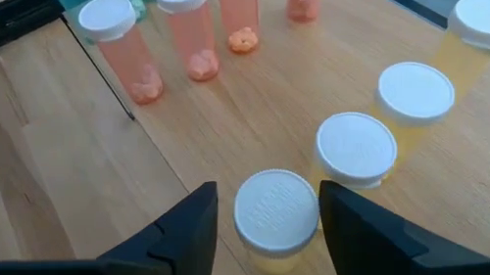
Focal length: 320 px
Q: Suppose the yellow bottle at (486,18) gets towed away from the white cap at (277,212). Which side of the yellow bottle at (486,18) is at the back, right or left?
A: left
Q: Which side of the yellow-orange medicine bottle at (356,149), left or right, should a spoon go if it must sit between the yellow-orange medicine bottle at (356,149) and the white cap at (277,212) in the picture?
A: left
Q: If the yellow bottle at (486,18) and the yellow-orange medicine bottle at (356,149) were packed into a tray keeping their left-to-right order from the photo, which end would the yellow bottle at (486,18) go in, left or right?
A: right
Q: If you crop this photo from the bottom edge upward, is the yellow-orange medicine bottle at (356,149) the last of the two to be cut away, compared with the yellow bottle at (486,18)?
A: no
